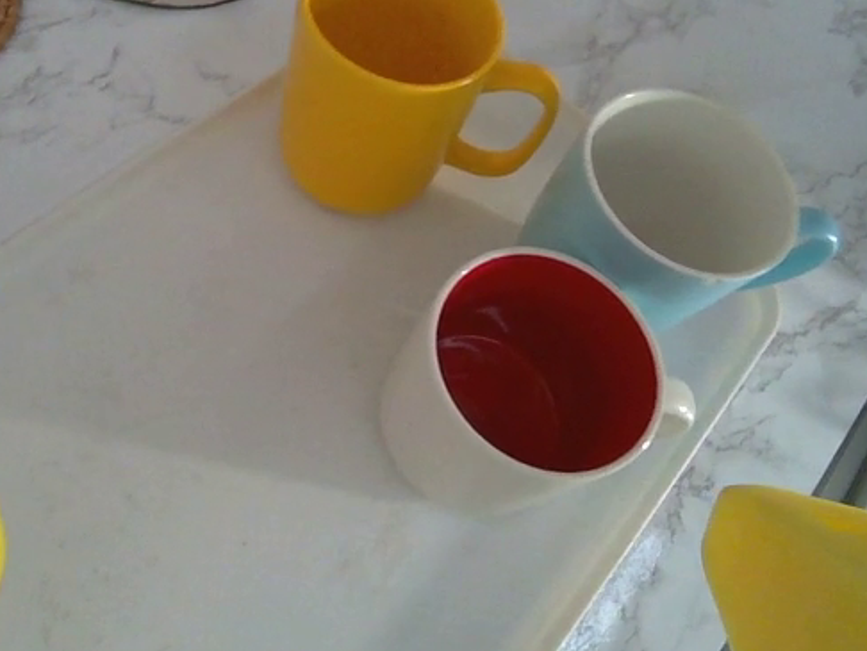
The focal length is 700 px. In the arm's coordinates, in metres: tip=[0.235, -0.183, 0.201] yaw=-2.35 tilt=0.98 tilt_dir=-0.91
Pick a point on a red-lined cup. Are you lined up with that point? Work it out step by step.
Red-lined cup: pixel (537, 370)
Going straight down, the gripper lands at: (258, 595)
Error right in the picture ~ 0.113 m
Error up in the picture ~ 0.093 m
Picture right, in the arm's axes = (cos(yaw), sin(yaw)) = (cos(-2.35), sin(-2.35)) = (-0.703, -0.711)
Picture up, in the arm's axes = (-sin(yaw), cos(yaw)) = (0.711, -0.703)
Move = error right * picture right + error up * picture up = 0.113 * (-0.703, -0.711) + 0.093 * (0.711, -0.703) = (-0.013, -0.146) m
Target = tip + move = (0.235, -0.183) + (-0.013, -0.146) = (0.222, -0.329) m
Distance to move = sqrt((-0.013)**2 + (-0.146)**2) = 0.147 m
Lined up (within 0.02 m)? 0.147 >= 0.02, so no
